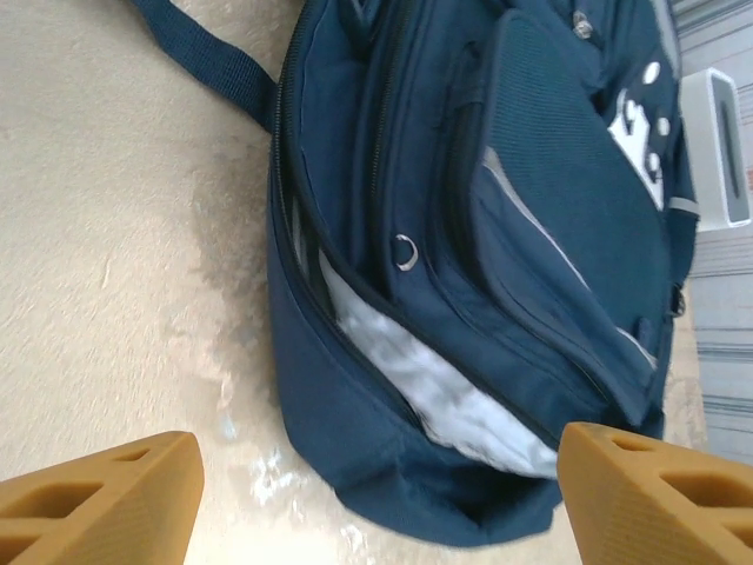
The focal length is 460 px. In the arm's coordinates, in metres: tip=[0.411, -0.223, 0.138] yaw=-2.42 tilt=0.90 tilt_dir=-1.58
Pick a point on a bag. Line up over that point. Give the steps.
Bag: pixel (493, 236)
Going straight down, the gripper lands at: (183, 400)
Error right in the picture ≈ 0.080 m
Error up in the picture ≈ 0.063 m
Picture right, in the arm's axes = (cos(yaw), sin(yaw)) = (cos(-2.42), sin(-2.42)) = (-0.751, -0.661)
Picture up, in the arm's axes = (-sin(yaw), cos(yaw)) = (0.661, -0.751)
Move = error right * picture right + error up * picture up = 0.080 * (-0.751, -0.661) + 0.063 * (0.661, -0.751) = (-0.018, -0.100) m
Goal = tip + move = (0.411, -0.223) + (-0.018, -0.100) = (0.393, -0.323) m
Distance to move = sqrt((-0.018)^2 + (-0.100)^2) = 0.102 m
Lined up before the move (within 0.02 m)? 0.102 >= 0.02, so no
